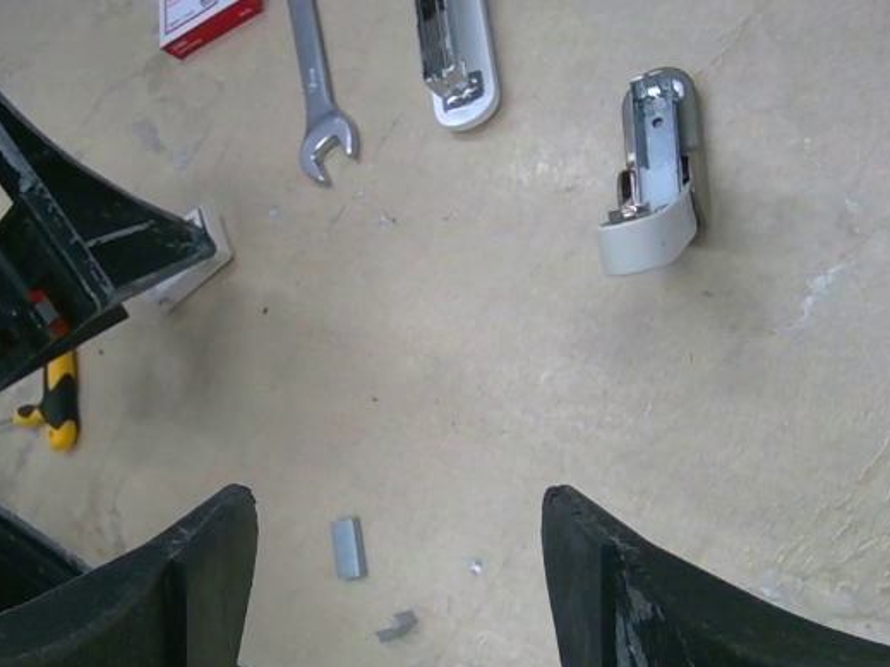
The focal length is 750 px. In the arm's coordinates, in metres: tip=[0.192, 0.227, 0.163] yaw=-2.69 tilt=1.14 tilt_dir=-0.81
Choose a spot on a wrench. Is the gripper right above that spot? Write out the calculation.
Wrench: pixel (330, 127)
Where the gripper would land: (633, 514)
Offset right in the image ≈ -0.134 m
Offset up in the image ≈ 0.191 m
Image right, in the arm's axes = (cos(yaw), sin(yaw)) = (cos(-2.69), sin(-2.69)) = (-0.900, -0.436)
Image up, in the arm's axes = (-sin(yaw), cos(yaw)) = (0.436, -0.900)
Move = offset right * image right + offset up * image up = -0.134 * (-0.900, -0.436) + 0.191 * (0.436, -0.900) = (0.204, -0.113) m
Goal = tip + move = (0.192, 0.227) + (0.204, -0.113) = (0.396, 0.114) m
Length of the move = sqrt(0.204^2 + (-0.113)^2) = 0.233 m
Lined up (within 0.02 m)? 0.233 >= 0.02, so no
